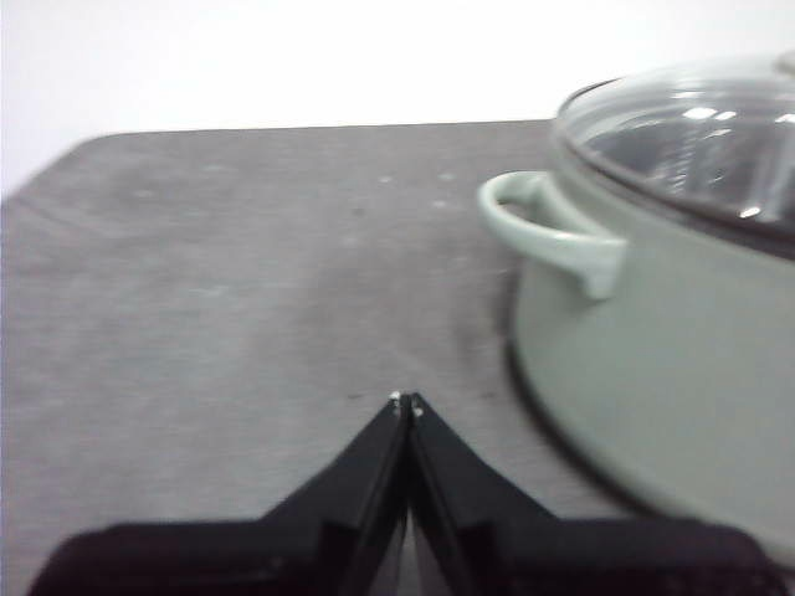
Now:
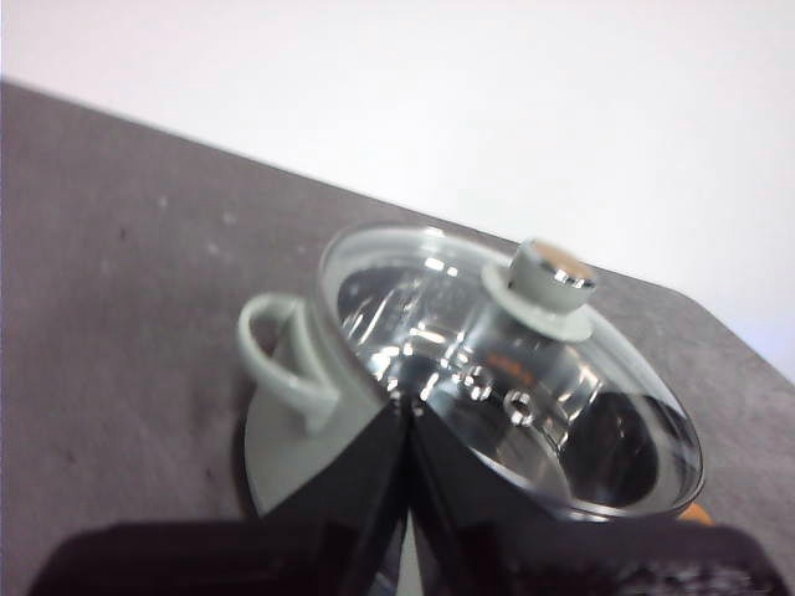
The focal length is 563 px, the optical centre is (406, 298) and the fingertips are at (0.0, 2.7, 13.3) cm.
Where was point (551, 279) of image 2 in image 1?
out of view
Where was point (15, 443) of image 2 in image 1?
[303, 392]
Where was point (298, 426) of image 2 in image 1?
[578, 292]
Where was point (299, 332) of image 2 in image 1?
[553, 196]
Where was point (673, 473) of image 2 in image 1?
out of view
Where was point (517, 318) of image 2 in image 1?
out of view
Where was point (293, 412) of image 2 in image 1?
[567, 274]
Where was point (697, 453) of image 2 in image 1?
out of view
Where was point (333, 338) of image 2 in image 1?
[598, 178]
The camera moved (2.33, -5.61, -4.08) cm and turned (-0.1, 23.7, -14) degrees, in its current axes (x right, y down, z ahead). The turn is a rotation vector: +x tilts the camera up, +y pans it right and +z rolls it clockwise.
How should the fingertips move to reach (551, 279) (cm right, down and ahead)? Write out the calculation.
Match in image 1: out of view, so can't triangulate
Estimated depth ≈ 29.0 cm
Right of the camera = (x − centre x) × depth / focal length = (551 − 406) × 29.0 / 563 = 7.5 cm
Down from the camera = (y − centre y) × depth / focal length = (279 − 298) × 29.0 / 563 = -1.0 cm
Offset = (right, down, depth) − fingertips = (7.5, -1.0, 29.0) − (0.0, 2.7, 13.3) = (7.5, -3.7, 15.7) cm
Is that point where the fingertips would close? no
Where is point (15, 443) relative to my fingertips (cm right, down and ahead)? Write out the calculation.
Match in image 1: (303, 392)
Lens distortion: small
Without the rotation = (303, 392) rotated by (0.1, -23.7, 14) degrees = (2, 344)
Disparity in y = 344 − 443 = -99 px
Pixels from centre = 344 − 298 = 46 px
Depth = (focal length × move down − pixels from centre × move ahead) / disparity = (563 × (-5.61) − 46 × (-4.08)) / (-99) = (-3158.43 − (-187.68)) / (-99) = -2970.75 / (-99) = 30.0 cm
Right of the camera = (x − centre x) × depth / focal length = (15 − 406) × 30.0 / 563 = -20.8 cm
Down from the camera = (y − centre y) × depth / focal length = (443 − 298) × 30.0 / 563 = 7.7 cm
Offset = (right, down, depth) − fingertips = (-20.8, 7.7, 30.0) − (0.0, 2.7, 13.3) = (-20.8, 5.0, 16.7) cm
Is that point where the fingertips would close? no
